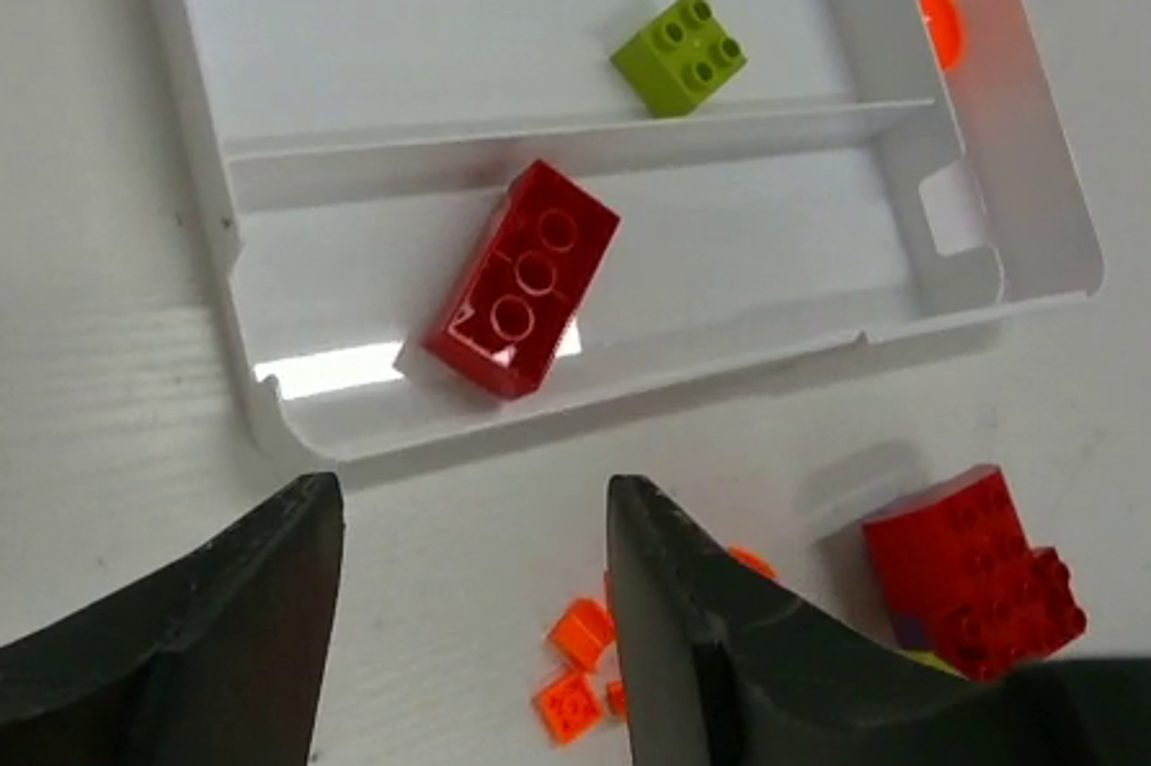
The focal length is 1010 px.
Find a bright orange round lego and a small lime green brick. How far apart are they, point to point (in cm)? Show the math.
Bright orange round lego: pixel (943, 16), depth: about 40.4 cm
Small lime green brick: pixel (685, 55), depth: about 33.4 cm
Offset across the image: about 12.2 cm
Depth offset = 40.4 - 33.4 = 7.0 cm
Distance = sqrt(offset across the image^2 + depth offset^2) = sqrt(12.2^2 + 7.0^2) = 14.1 cm
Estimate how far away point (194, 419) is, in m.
0.265
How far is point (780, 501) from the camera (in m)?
0.345
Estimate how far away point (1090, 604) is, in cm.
40.5
